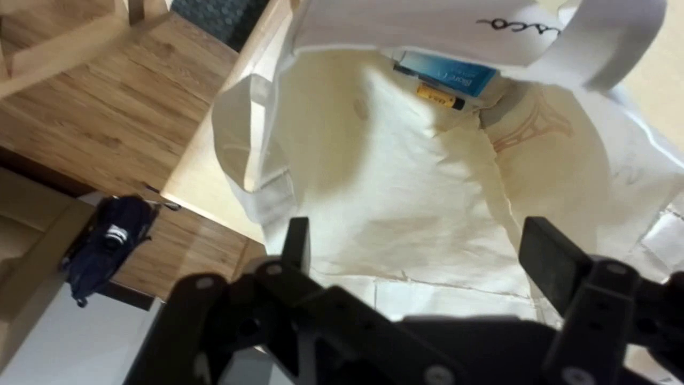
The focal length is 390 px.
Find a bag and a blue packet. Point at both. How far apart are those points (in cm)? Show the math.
Bag: at (417, 178), depth ≈ 47.8 cm
Blue packet: at (464, 76), depth ≈ 50.3 cm
Offset in the image plane ≈ 14.6 cm
Depth offset = 50.3 - 47.8 = 2.5 cm
Distance = √(offset in the image plane² + depth offset²) = √(14.6² + 2.5²) = 14.8 cm
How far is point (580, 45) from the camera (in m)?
0.15
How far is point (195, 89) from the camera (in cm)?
155.9
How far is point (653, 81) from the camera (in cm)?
52.2
